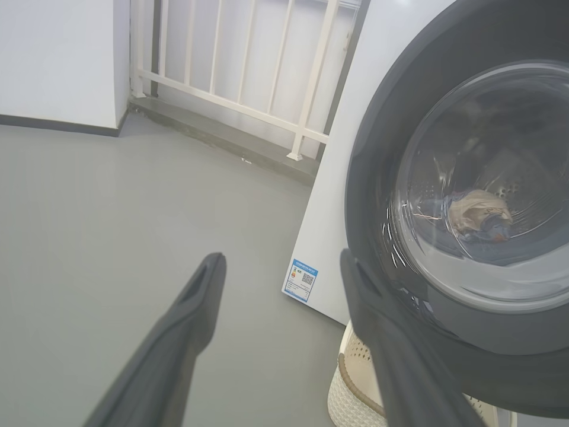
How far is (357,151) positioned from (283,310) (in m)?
0.437

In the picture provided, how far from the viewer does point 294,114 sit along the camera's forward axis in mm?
1491

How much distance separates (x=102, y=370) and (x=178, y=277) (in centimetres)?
28.2

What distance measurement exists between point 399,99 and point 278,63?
3.634ft

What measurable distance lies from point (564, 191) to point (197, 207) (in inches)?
39.74

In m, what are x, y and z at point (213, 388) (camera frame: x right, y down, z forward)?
(-0.131, 0.323, 0.516)

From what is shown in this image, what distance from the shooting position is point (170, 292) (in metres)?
0.698

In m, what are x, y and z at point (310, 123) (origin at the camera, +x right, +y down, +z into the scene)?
(0.137, -0.464, 1.515)

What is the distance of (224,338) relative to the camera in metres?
0.615

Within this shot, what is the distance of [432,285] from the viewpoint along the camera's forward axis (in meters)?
0.566

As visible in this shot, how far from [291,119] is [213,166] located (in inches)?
18.37

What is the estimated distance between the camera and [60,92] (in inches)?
55.06

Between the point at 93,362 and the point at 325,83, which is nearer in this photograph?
the point at 93,362

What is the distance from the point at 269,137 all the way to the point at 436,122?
4.135 ft

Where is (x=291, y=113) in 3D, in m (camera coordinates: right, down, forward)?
(0.041, -0.508, 1.497)

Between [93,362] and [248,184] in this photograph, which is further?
[248,184]

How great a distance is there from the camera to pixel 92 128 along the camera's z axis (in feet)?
4.921

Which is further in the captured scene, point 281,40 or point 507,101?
point 281,40

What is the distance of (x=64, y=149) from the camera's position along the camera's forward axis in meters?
1.244

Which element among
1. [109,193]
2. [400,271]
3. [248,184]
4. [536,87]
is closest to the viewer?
[536,87]

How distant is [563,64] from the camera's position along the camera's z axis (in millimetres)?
374

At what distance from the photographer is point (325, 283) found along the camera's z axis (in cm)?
68.7

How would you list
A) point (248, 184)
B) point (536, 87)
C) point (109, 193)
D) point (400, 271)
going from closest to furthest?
point (536, 87), point (400, 271), point (109, 193), point (248, 184)
